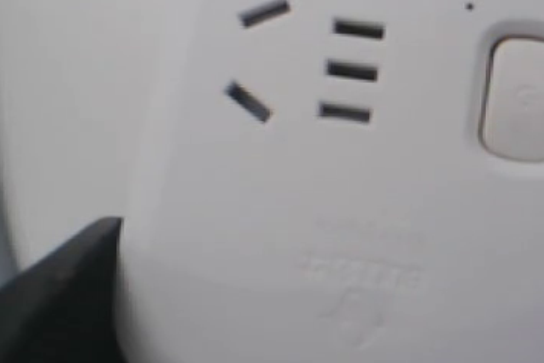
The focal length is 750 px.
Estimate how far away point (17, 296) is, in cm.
9.1
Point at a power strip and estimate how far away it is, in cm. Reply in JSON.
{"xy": [373, 235], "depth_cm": 10.1}
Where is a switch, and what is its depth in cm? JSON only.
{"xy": [523, 124], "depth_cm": 10.3}
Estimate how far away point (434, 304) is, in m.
0.10
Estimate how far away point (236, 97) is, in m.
0.11
